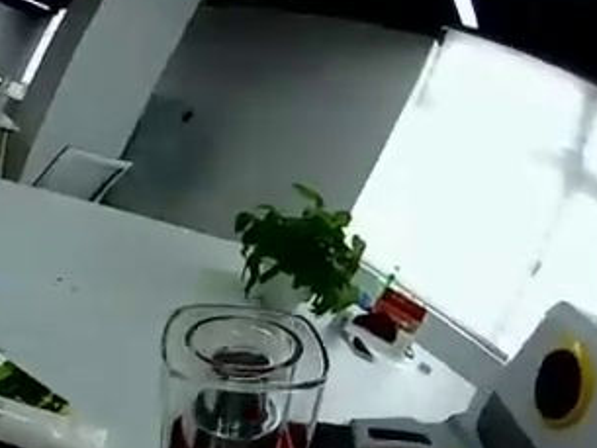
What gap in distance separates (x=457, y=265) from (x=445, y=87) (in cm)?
120.6

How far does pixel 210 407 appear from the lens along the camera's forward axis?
8.4 cm

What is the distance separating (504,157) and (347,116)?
1134mm

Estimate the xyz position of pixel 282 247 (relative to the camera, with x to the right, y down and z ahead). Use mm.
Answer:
(-40, 60, 1069)

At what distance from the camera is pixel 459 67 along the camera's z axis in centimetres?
262.6

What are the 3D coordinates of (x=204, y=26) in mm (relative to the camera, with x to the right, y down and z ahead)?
(-847, -2046, 3819)

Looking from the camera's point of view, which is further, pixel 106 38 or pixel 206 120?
pixel 206 120

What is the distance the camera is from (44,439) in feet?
0.902

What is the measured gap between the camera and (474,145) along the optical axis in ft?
8.141

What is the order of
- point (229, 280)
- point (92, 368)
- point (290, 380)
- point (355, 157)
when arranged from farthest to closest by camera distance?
1. point (355, 157)
2. point (229, 280)
3. point (92, 368)
4. point (290, 380)

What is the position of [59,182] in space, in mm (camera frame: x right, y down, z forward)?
(-778, -159, 1205)

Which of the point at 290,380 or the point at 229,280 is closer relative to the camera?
the point at 290,380

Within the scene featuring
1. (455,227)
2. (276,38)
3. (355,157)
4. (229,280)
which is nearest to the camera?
(229,280)

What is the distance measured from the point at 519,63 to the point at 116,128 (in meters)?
2.999

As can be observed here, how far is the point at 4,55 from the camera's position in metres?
4.657

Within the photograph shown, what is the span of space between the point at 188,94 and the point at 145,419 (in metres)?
3.632

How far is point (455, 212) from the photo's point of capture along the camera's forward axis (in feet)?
8.087

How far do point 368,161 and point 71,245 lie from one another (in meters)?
2.253

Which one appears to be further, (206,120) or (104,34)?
(206,120)

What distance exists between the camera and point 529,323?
209.9 cm

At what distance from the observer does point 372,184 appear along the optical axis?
2758mm

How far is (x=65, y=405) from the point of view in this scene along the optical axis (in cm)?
35.0

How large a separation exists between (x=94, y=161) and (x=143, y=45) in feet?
6.416
